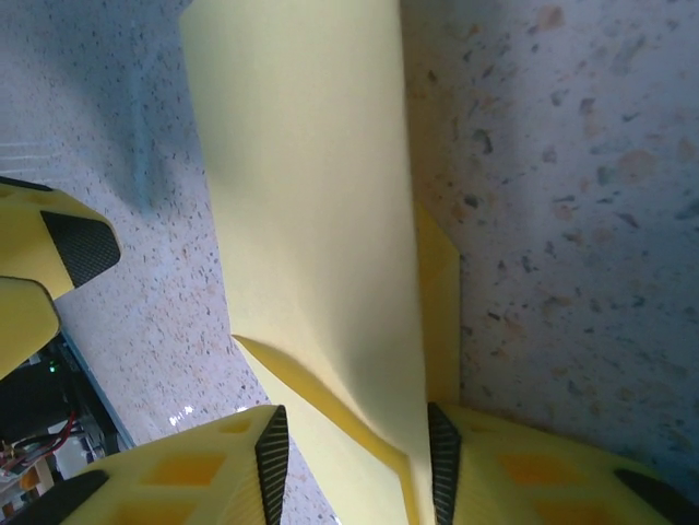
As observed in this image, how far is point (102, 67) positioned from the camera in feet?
0.594

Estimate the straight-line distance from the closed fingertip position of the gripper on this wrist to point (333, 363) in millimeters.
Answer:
21

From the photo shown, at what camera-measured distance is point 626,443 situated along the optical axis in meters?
0.069

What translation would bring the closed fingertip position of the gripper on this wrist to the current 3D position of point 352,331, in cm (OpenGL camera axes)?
(-0.1, 1.9, -0.8)

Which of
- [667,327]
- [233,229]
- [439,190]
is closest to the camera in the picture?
[667,327]

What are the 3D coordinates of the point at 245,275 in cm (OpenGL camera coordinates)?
(-3.4, -0.3, -13.7)

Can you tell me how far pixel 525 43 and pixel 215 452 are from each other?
8.0cm

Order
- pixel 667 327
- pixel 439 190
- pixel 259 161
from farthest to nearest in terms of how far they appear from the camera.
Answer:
pixel 259 161 → pixel 439 190 → pixel 667 327

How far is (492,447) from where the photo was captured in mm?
69

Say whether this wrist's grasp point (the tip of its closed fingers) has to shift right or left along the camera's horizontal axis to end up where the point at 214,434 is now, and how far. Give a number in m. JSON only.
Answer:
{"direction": "left", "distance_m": 0.025}

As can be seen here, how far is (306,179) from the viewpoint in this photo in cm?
10.0

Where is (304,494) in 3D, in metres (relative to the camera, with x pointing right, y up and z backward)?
(-0.017, -0.082, -0.153)

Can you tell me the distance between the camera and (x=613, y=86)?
5.8 cm

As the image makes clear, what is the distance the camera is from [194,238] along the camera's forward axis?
6.31 inches

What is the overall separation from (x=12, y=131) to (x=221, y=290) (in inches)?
12.66

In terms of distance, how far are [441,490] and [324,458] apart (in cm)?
5.5

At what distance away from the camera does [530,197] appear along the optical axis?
7.0 centimetres

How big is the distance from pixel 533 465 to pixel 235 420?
0.173 feet

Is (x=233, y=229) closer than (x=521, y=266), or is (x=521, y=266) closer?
(x=521, y=266)

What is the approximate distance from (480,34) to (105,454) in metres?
0.443

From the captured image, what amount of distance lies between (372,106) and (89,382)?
0.421 meters

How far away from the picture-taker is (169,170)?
160 millimetres

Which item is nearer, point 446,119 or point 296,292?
point 446,119

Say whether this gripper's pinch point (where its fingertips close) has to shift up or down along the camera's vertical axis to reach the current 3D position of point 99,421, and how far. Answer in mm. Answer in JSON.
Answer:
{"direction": "down", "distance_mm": 99}

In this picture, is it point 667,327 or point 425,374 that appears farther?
point 425,374

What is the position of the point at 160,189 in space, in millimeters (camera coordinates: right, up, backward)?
(-77, 31, -171)

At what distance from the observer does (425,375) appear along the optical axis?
0.088 m
